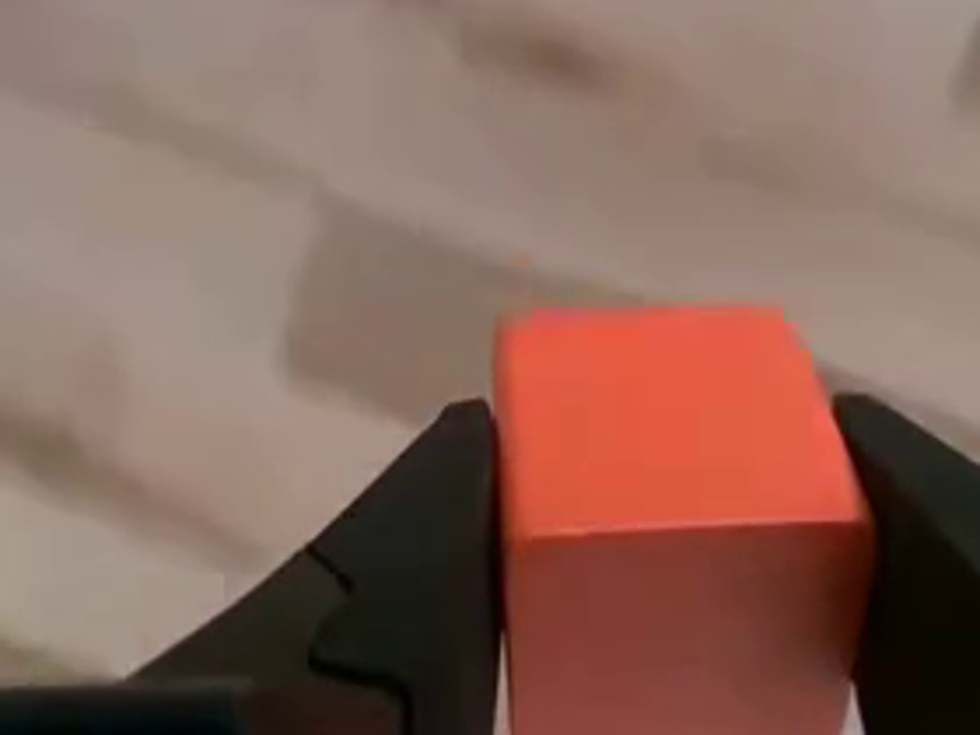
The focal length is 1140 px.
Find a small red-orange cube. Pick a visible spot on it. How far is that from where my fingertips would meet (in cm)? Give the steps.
Where the fingertips would meet: pixel (665, 448), depth ≈ 10.9 cm
Small red-orange cube: pixel (684, 509), depth ≈ 8.5 cm
Forward = object depth - fingertip depth = 8.5 - 10.9 = -2.4 cm
Right of the fingertips ≈ -0.1 cm
Down from the fingertips ≈ 0.1 cm
Distance = √(forward² + right² + down²) = √((-2.4)² + (-0.1)² + 0.1²) = 2.4 cm
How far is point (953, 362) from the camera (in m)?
0.216
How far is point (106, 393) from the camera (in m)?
0.243
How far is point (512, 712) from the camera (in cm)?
9.2
